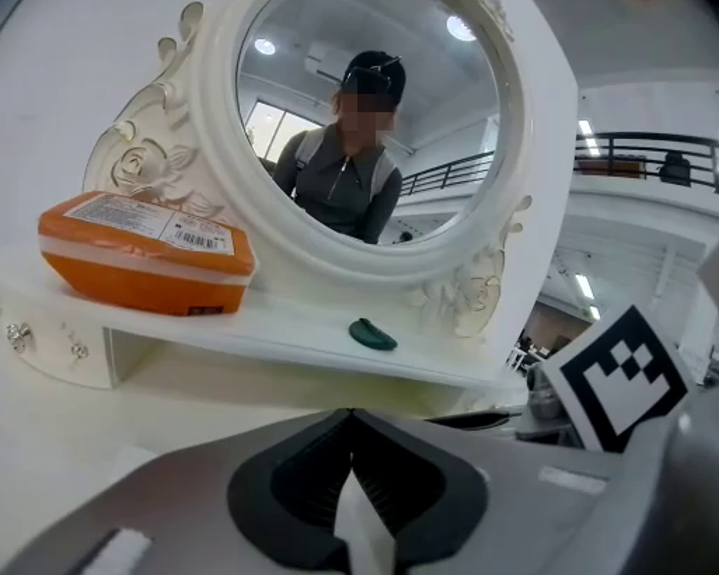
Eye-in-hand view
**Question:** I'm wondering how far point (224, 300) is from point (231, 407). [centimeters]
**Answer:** I'd say 10.7 cm.

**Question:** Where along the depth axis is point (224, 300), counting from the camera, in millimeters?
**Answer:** Maybe 142 mm.

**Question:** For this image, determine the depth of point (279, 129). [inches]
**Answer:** Depth: 133.8 in.

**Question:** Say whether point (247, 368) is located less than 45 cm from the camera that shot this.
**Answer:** Yes.

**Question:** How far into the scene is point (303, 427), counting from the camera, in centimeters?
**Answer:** 7.7 cm.

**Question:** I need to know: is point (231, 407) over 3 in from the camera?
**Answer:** Yes.

